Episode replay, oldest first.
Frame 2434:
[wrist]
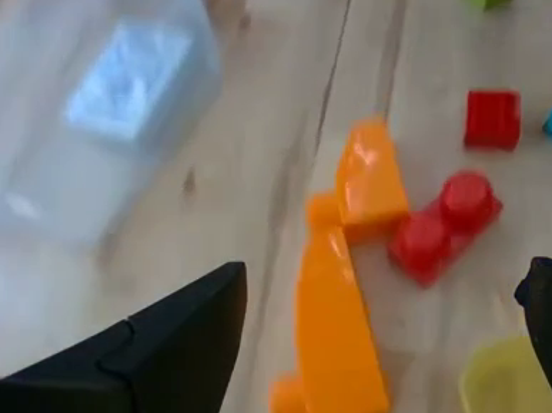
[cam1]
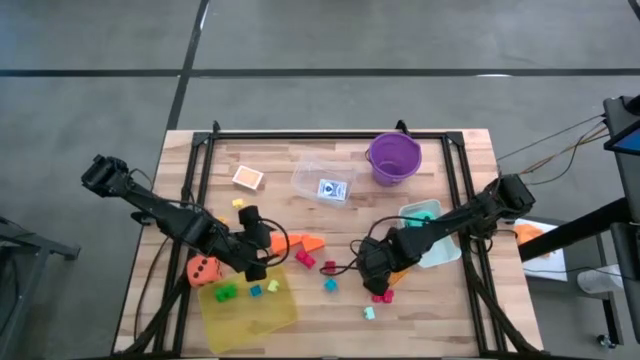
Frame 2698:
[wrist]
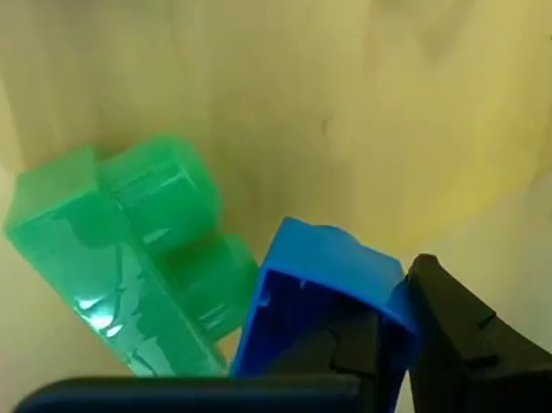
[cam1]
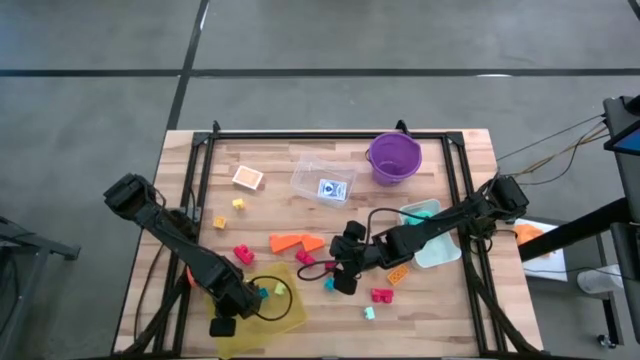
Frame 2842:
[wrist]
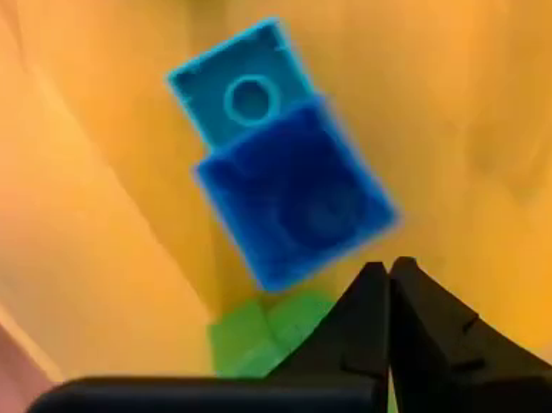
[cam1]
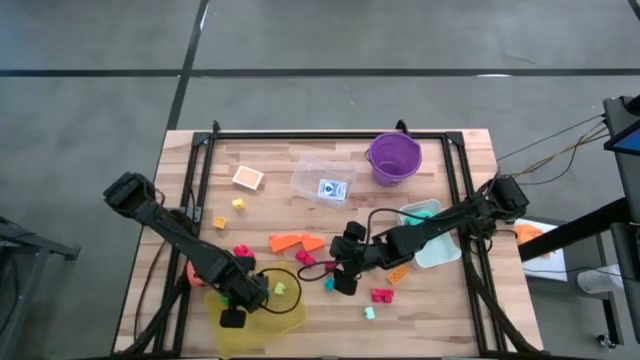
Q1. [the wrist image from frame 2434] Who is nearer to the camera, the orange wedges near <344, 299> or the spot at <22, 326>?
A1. orange wedges near <344, 299>

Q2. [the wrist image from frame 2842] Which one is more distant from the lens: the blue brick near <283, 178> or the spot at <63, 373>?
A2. spot at <63, 373>

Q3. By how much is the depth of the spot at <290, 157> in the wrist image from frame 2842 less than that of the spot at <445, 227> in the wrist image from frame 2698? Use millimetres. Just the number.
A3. 44

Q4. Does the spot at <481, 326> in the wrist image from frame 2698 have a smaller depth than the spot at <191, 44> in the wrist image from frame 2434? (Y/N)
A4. Y

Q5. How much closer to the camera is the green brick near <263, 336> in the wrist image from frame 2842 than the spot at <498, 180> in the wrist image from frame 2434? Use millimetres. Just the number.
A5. 121

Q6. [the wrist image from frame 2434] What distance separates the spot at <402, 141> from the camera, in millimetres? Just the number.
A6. 294

